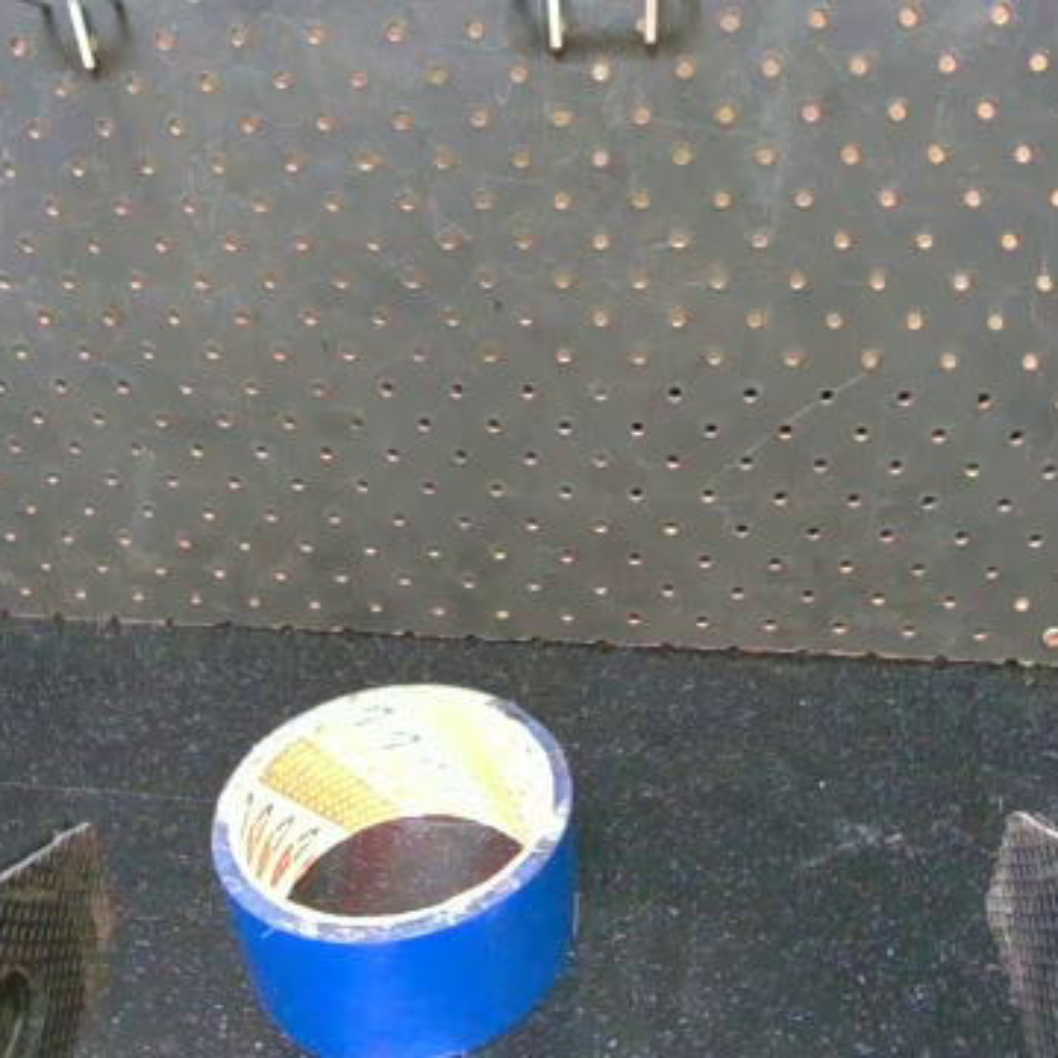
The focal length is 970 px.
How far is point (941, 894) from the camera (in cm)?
27.4
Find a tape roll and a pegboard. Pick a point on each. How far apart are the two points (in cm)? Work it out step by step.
Tape roll: pixel (395, 839), depth ≈ 29.9 cm
Pegboard: pixel (886, 327), depth ≈ 31.4 cm
Offset across the image ≈ 22.7 cm
Depth offset = 31.4 - 29.9 = 1.5 cm
Total distance = √(offset across the image² + depth offset²) = √(22.7² + 1.5²) = 22.7 cm
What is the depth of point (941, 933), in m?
0.262
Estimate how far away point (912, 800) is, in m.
0.305
